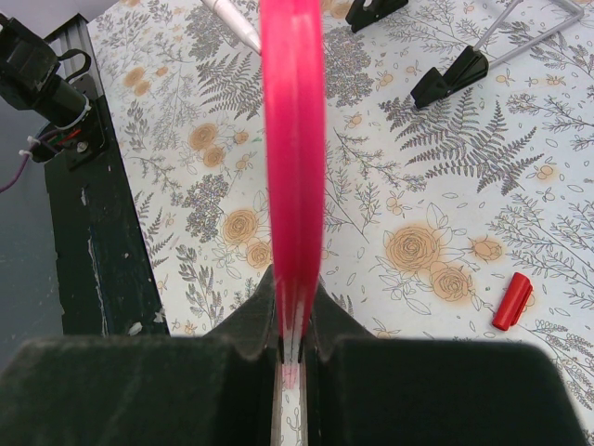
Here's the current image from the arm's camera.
1. Let me know the depth of point (x=87, y=360). Answer in a sentence.
Point (x=87, y=360) lies at roughly 33 mm from the camera.
2. Say the depth of point (x=445, y=41). Answer in a sentence.
The estimated depth of point (x=445, y=41) from the camera is 382 mm.
3. If you stretched a string from the red cap at (x=512, y=301) straight to point (x=87, y=360), how long would it be? Answer in a sentence.
The distance from the red cap at (x=512, y=301) to point (x=87, y=360) is 284 mm.
4. depth from camera for the red cap at (x=512, y=301)
Answer in a sentence.
The red cap at (x=512, y=301) is at a depth of 256 mm.
